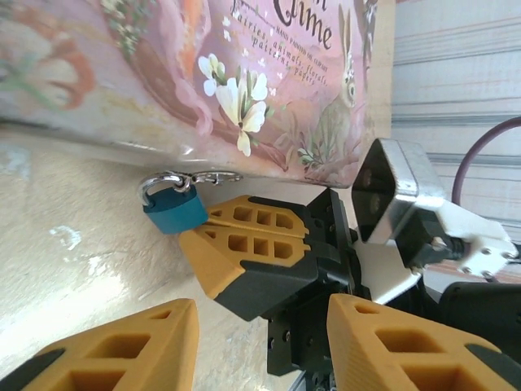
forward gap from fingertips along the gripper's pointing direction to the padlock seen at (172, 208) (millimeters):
52
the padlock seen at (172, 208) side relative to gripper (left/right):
left
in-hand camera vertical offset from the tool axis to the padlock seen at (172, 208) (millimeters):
up by 5
